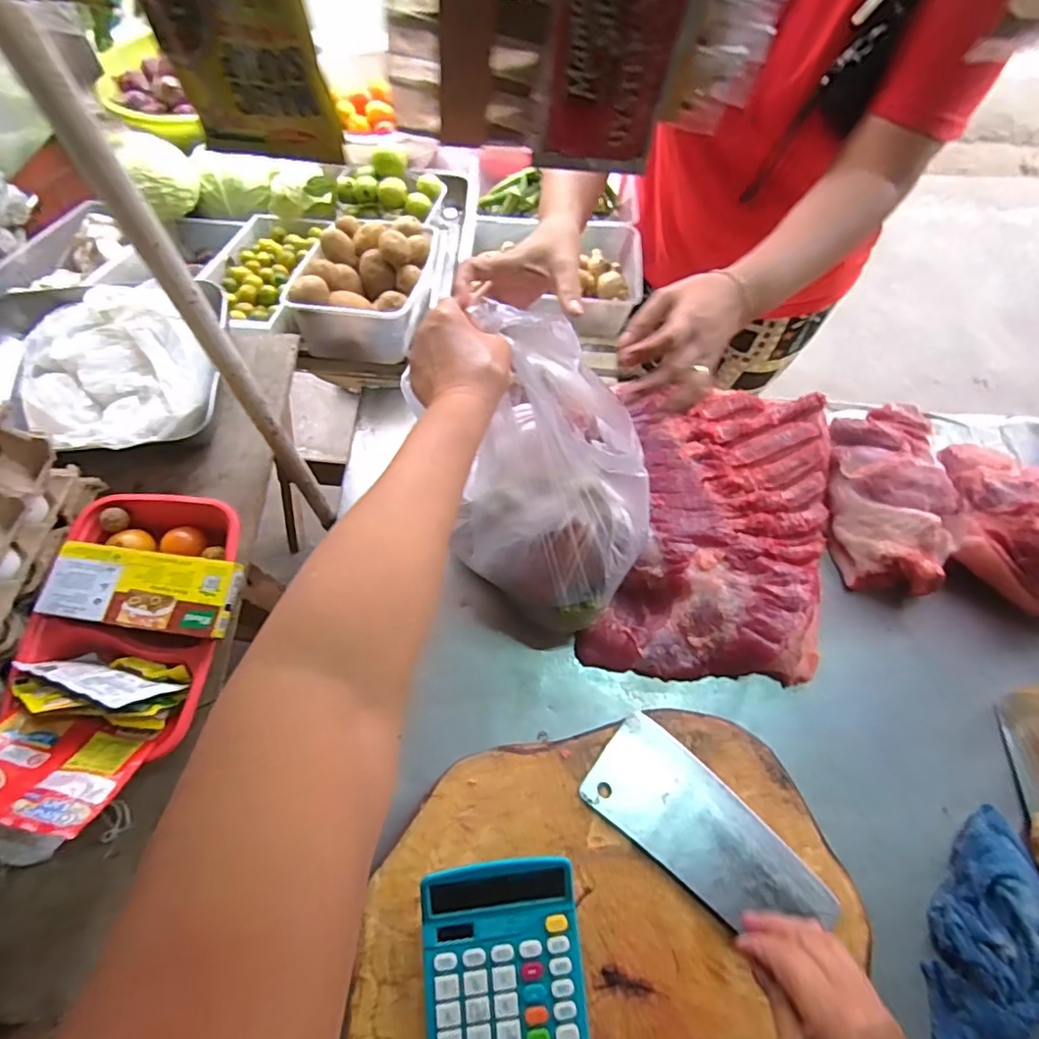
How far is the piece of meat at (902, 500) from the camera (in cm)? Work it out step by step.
Opposite edges: (908, 406), (908, 596)
Actual span: about 23.4 cm
Span in pixels = 596 - 406 = 190 px
Focal length: about 580 px
Depth = focal length * actual span / span in pixels = 580 * 23.4 / 190 = 71.4 cm
